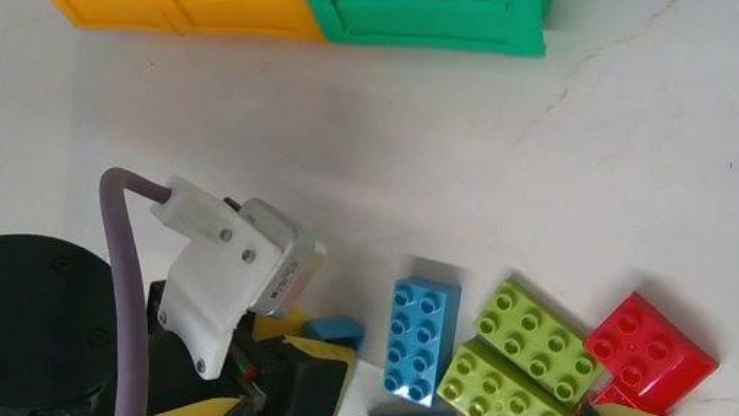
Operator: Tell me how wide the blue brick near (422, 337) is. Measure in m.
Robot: ~0.034 m
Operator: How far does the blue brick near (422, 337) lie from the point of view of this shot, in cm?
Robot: ~30.1 cm
